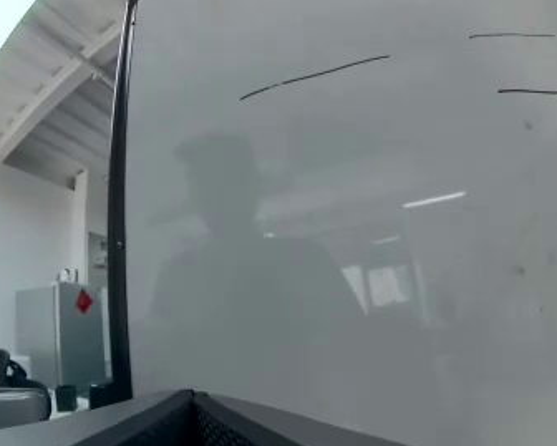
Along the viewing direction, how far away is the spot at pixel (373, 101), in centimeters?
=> 18.5 cm
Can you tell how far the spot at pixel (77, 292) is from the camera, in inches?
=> 63.7 in
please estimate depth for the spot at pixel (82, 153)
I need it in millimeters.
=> 2326 mm
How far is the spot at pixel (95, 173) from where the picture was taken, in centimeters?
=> 268.7 cm
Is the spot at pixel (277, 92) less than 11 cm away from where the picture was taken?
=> nope
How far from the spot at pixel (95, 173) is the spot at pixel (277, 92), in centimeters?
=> 345.7 cm
